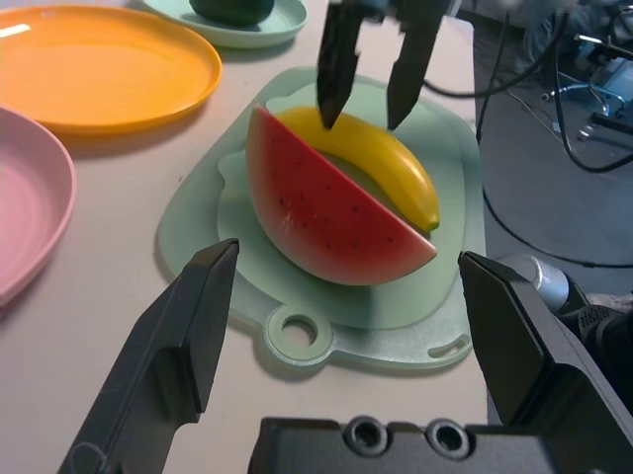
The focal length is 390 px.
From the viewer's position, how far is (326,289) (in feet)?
0.694

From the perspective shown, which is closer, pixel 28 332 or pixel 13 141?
pixel 28 332

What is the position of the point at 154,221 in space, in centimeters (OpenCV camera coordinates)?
(-9.4, -1.0, 22.6)

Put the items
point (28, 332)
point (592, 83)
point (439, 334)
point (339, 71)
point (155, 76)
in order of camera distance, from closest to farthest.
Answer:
point (28, 332)
point (439, 334)
point (339, 71)
point (155, 76)
point (592, 83)

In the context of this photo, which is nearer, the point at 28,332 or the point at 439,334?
the point at 28,332

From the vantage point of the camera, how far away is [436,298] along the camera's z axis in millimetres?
223

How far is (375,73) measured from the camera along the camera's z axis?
42.4 centimetres

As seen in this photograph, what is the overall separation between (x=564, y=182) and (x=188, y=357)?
226.0cm

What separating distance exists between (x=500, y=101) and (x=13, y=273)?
278.9cm

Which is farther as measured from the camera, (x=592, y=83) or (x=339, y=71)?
(x=592, y=83)

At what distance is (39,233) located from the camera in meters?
0.200

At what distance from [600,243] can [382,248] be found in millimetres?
1888

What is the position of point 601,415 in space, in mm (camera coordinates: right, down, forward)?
(51, 32, 70)

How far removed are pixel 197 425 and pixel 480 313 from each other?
12.2 cm

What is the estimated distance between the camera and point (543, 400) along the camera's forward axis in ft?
0.269

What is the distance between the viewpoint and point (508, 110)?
7.867 feet

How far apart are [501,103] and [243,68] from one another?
251.7cm

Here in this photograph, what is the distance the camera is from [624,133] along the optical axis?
7.879 feet

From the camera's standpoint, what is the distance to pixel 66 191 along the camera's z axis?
0.204 metres

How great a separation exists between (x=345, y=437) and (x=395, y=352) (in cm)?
14.2

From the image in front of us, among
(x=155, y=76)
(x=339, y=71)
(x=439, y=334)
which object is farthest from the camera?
(x=155, y=76)

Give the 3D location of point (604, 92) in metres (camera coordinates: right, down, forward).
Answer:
(1.931, -0.986, 2.591)

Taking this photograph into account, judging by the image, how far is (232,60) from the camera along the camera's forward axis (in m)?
0.382
